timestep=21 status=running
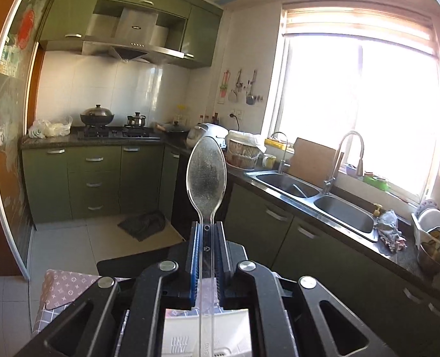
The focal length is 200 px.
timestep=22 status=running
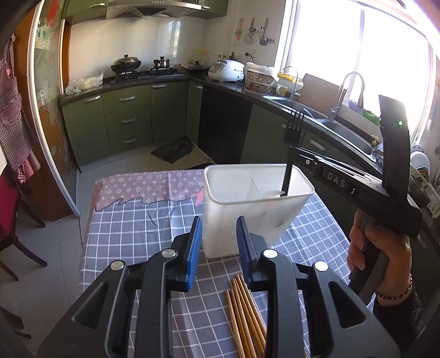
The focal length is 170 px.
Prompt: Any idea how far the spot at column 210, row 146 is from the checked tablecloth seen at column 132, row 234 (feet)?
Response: Around 4.5ft

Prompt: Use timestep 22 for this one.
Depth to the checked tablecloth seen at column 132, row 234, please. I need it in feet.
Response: Around 0.9ft

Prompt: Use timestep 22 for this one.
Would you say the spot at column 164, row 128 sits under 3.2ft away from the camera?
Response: No

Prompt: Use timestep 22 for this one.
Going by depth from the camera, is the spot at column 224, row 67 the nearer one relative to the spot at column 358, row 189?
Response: No

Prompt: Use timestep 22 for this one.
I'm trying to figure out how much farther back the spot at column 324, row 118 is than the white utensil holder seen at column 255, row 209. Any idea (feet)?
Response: Around 2.5ft

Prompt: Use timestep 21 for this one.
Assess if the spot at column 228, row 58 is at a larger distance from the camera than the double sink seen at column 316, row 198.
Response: Yes

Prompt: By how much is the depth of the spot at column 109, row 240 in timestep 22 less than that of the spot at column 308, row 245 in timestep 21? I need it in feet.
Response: 1.6ft

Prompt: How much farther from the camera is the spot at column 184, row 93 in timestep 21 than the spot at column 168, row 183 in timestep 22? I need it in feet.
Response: 5.9ft

